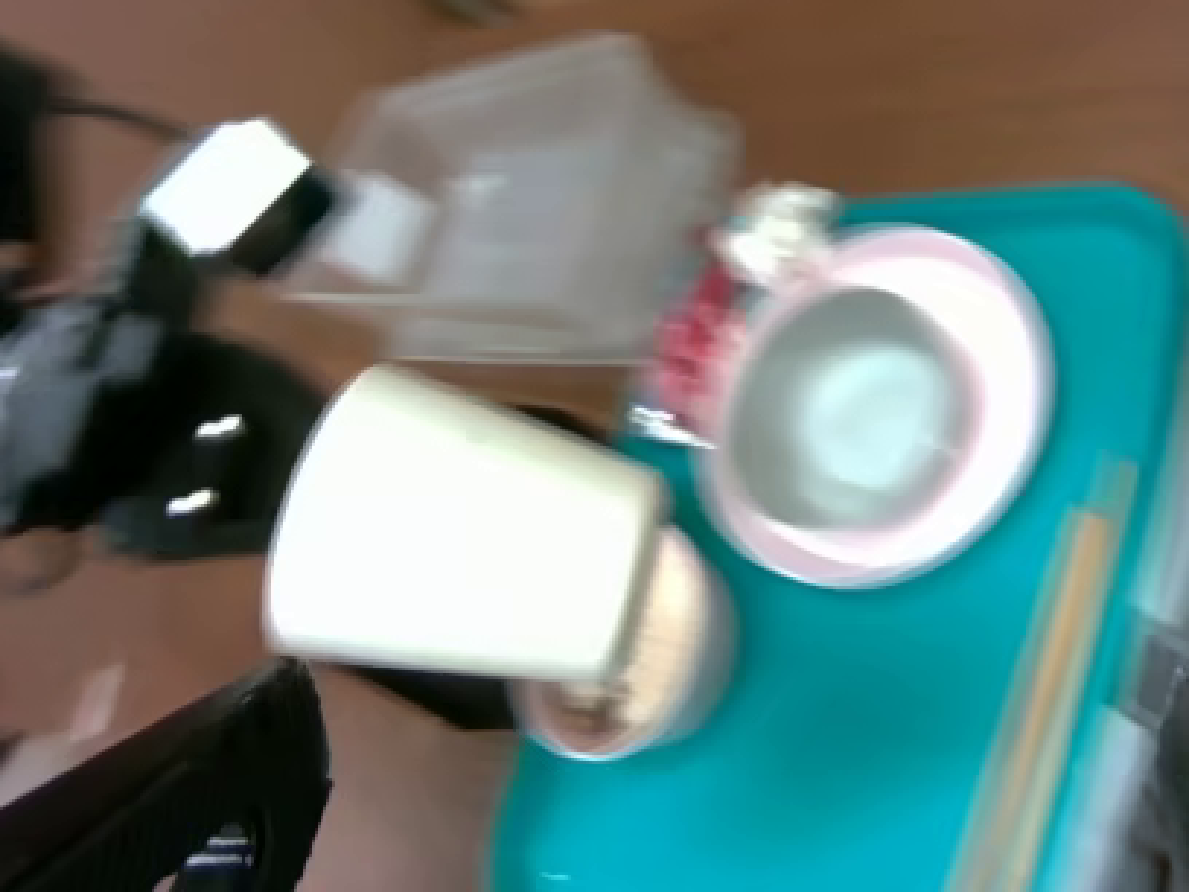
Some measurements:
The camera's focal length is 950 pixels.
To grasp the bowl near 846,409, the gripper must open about 11.3 centimetres.
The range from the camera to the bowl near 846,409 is 48.5 centimetres.
